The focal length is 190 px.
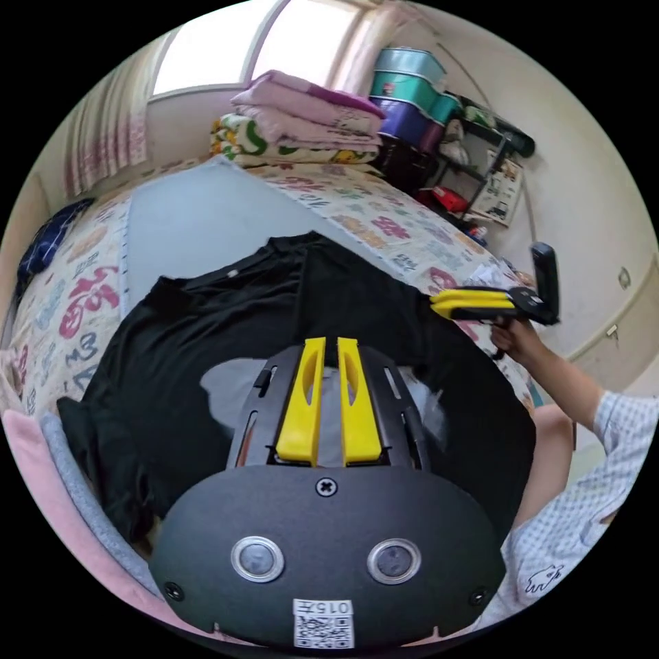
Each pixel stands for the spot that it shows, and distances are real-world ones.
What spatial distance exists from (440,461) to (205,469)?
1.016 feet

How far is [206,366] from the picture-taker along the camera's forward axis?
0.22 meters

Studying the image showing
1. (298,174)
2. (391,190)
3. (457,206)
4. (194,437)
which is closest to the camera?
(194,437)

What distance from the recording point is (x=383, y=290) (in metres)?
0.36

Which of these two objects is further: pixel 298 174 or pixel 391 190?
pixel 391 190

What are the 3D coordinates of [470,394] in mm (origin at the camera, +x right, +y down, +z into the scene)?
(261, 109, 299)

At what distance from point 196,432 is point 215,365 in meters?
0.09

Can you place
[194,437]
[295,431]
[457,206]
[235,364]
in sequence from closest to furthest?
[295,431] → [194,437] → [235,364] → [457,206]

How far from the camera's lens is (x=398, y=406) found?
0.08m

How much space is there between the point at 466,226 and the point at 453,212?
230mm

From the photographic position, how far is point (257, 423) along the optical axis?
69 mm

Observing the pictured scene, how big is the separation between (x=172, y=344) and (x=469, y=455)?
0.49 meters

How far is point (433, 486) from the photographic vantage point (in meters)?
0.04

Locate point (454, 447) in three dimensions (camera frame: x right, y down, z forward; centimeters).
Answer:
(19.3, 17.5, 23.6)

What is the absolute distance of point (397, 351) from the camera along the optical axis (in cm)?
29.9

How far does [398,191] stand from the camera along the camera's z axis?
1089 millimetres

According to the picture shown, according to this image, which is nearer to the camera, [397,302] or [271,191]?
[397,302]

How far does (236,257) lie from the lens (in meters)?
0.33

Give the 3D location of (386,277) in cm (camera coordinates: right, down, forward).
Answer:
(11.5, -12.3, 38.3)

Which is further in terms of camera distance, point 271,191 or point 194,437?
point 271,191

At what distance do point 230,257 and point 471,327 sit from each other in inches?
24.22

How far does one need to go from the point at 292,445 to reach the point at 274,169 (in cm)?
119.8

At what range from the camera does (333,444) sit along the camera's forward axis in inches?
8.25
